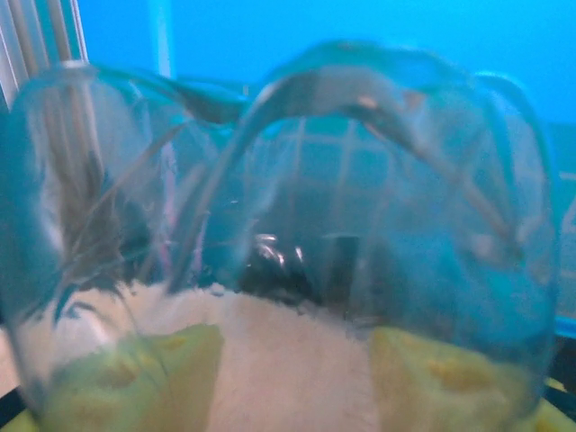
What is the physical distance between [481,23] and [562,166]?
103mm

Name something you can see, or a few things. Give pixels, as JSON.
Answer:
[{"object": "clear plastic bottle", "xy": [288, 180]}]

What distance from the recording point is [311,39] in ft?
0.706

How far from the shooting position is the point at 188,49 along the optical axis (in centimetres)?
23.5

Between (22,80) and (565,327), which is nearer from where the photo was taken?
(22,80)

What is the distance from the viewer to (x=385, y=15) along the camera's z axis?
0.660ft

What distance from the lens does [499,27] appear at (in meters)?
0.192

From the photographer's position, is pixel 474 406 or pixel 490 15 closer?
pixel 474 406

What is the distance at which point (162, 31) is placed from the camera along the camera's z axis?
0.233 m

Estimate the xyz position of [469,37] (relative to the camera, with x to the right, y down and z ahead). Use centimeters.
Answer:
(10.3, -10.1, 19.7)

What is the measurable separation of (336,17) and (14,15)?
20.2cm

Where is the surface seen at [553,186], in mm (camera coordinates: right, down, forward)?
(172, -19, 224)

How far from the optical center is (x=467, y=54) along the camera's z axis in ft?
0.662

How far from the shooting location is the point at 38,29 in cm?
22.8

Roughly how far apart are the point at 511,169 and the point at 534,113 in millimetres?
36

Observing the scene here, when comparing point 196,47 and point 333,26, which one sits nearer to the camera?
point 333,26

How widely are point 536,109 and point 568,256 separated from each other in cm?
10.9

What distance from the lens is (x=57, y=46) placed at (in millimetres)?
237
